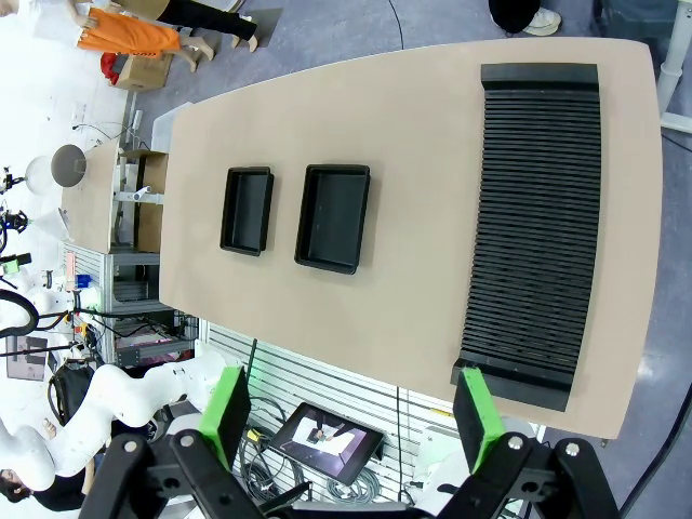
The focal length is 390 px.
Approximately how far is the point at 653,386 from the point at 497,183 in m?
1.168

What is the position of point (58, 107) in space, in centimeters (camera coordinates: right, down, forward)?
(-253.5, -143.5, 252.6)

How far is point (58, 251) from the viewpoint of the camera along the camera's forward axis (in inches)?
106.72

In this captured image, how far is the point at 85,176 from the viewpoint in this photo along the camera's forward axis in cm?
191.3

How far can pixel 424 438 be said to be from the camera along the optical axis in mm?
757

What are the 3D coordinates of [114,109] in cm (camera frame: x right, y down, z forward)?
(-219.0, -151.4, 297.8)

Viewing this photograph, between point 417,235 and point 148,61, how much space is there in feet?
10.134

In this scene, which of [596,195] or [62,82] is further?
[62,82]

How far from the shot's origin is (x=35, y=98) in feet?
7.576

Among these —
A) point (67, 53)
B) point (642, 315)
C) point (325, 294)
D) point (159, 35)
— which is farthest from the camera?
point (67, 53)

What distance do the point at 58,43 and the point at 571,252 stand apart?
3950 millimetres

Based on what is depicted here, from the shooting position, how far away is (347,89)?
0.691m

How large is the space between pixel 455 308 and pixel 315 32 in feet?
6.057

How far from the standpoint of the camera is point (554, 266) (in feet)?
1.572

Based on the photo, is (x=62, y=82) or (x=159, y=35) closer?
(x=159, y=35)

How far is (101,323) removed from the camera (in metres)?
1.783

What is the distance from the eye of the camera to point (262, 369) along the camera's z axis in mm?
1046

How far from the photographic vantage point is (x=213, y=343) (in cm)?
117.5

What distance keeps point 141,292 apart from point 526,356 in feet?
8.463

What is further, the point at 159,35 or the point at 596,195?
the point at 159,35

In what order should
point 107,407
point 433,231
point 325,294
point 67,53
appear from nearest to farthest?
point 433,231, point 325,294, point 107,407, point 67,53

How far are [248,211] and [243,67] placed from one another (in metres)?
1.782

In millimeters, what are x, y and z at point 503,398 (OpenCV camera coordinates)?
(241, 197, 537)
